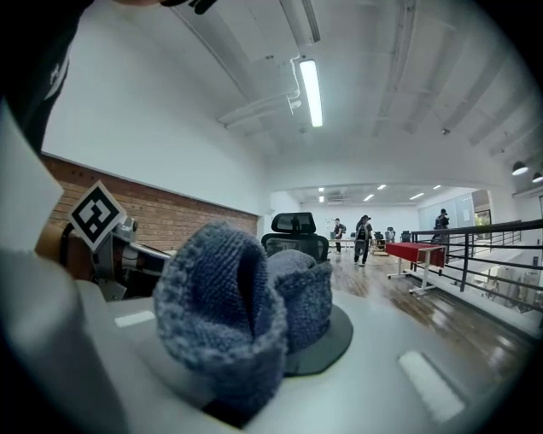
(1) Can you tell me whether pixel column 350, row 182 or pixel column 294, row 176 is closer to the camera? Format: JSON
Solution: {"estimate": "pixel column 350, row 182"}
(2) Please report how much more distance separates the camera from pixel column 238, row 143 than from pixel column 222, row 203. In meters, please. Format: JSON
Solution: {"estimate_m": 0.32}
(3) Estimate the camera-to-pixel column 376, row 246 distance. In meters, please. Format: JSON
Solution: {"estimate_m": 4.01}
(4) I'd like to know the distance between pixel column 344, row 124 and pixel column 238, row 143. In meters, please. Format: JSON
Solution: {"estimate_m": 2.34}
